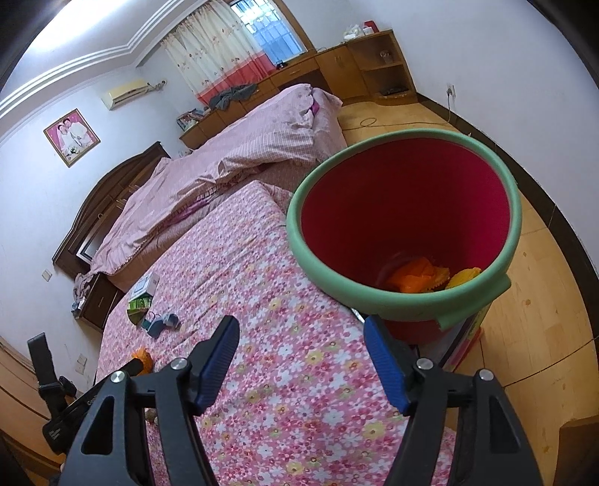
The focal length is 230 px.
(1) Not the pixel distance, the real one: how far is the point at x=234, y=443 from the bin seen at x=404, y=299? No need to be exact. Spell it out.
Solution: eighteen centimetres
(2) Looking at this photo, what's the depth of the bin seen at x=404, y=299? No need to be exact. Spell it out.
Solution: fifteen centimetres
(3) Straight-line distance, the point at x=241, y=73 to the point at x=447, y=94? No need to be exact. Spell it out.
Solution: two hundred sixty-nine centimetres
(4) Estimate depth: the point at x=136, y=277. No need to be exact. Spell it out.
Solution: one hundred thirty-one centimetres
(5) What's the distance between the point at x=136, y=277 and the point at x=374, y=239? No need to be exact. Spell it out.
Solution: one hundred fifty-eight centimetres
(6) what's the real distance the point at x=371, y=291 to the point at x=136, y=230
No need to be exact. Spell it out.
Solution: one hundred fifty-eight centimetres
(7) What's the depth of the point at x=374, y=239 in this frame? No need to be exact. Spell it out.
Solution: thirty-seven centimetres
